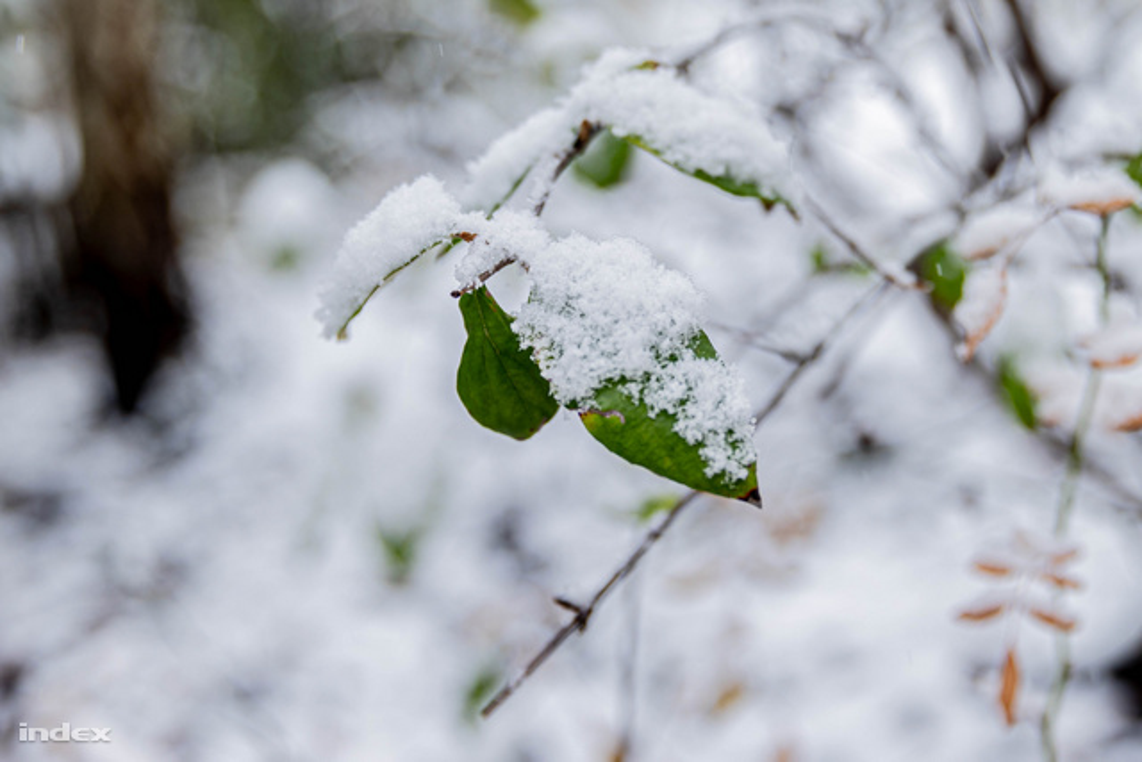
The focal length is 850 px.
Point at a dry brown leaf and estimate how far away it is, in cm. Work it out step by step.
Pixel: (980, 307)
Opposite edges: (962, 359), (993, 268)
Size in the image = √((993 - 962)² + (359 - 268)²) = 96 px
Physical size ≈ 2.8 cm
Distance from the camera = focal length · physical size / size in the image = 850 · 2.8 / 96 = 24.8 cm
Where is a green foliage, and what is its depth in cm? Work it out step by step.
Pixel: (661, 438)
Opposite edges: (595, 395), (759, 504)
Size in the image = √((759 - 595)² + (504 - 395)²) = 197 px
Physical size ≈ 4.0 cm
Distance from the camera = focal length · physical size / size in the image = 850 · 4.0 / 197 = 17.3 cm
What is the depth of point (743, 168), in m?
0.208
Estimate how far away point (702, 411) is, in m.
0.171
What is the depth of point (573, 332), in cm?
17.7
